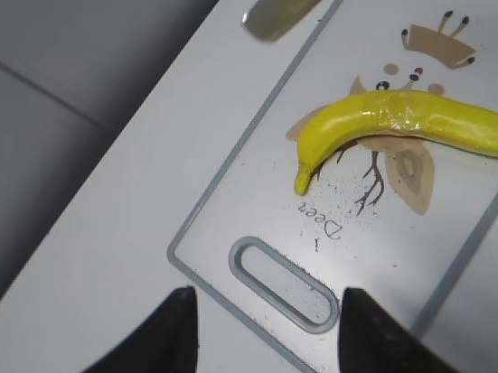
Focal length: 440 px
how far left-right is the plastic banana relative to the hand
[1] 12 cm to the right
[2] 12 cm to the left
[1] 12 cm to the right
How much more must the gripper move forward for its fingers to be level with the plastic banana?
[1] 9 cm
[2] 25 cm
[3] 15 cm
[2] 25 cm
